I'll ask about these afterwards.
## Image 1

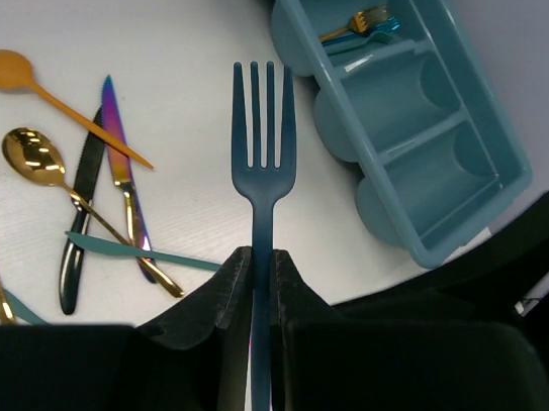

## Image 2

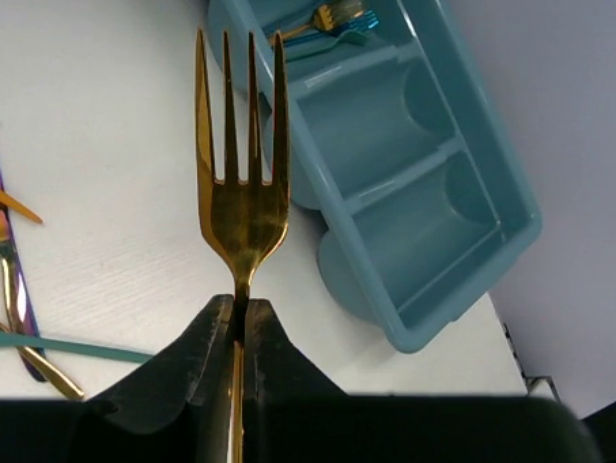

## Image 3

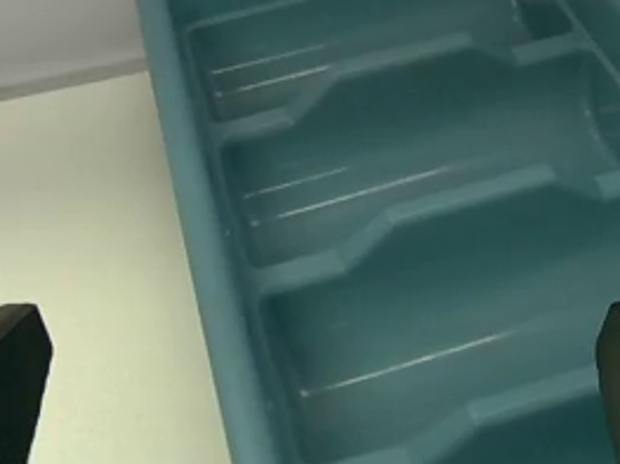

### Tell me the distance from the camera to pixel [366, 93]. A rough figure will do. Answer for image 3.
570 mm.

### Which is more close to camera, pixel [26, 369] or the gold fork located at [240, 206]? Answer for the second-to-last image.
The gold fork located at [240, 206].

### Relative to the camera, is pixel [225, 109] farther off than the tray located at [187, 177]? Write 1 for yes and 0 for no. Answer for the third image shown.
1

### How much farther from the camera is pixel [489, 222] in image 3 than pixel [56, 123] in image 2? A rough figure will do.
92 mm.

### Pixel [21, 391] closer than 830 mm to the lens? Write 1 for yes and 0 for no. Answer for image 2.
1

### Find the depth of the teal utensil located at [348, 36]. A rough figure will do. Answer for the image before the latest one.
617 mm.

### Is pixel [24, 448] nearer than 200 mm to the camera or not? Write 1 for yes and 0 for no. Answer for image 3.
1

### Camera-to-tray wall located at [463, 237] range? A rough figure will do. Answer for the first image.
475 mm.

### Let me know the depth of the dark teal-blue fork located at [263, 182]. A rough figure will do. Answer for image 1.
135 mm.

